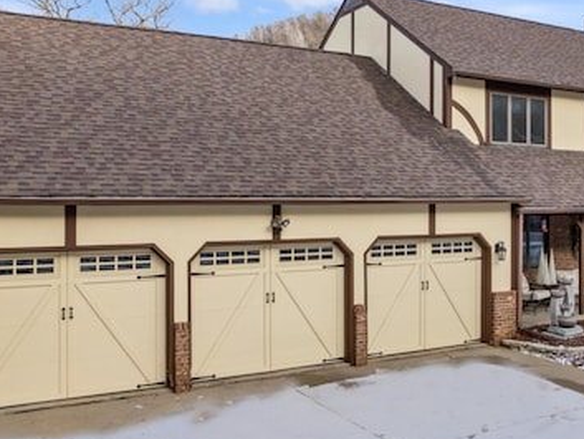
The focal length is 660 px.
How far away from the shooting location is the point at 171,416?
28.6 ft

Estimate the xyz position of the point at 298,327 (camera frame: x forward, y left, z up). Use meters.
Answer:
(10.85, -0.12, -1.78)

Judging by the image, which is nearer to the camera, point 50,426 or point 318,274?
point 50,426

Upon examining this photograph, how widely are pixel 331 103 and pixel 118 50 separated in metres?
4.30

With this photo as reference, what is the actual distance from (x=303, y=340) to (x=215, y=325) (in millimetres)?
1532

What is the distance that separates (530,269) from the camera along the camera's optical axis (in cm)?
1544

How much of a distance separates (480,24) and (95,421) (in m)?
14.4

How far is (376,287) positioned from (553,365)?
3319mm

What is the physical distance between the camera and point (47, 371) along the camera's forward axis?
9.31m

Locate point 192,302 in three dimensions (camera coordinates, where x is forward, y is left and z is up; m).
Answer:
(10.11, 1.46, -1.25)

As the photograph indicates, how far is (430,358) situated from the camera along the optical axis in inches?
450

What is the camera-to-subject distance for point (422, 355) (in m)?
11.6

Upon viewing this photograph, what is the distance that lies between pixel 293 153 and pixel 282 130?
0.82 metres

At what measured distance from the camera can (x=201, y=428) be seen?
26.9 feet

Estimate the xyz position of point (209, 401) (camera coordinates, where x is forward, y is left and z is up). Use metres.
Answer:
(9.29, 1.13, -2.53)

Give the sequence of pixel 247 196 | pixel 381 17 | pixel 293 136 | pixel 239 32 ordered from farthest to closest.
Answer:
pixel 239 32, pixel 381 17, pixel 293 136, pixel 247 196

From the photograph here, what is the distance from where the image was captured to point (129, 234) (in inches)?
383

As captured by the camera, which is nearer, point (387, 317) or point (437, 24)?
point (387, 317)

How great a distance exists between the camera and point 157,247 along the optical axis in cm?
984

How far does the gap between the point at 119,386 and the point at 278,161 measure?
434 centimetres

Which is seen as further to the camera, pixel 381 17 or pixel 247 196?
pixel 381 17

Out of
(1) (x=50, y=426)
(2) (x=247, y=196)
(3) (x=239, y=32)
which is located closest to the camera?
(1) (x=50, y=426)

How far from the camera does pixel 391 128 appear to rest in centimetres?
1365
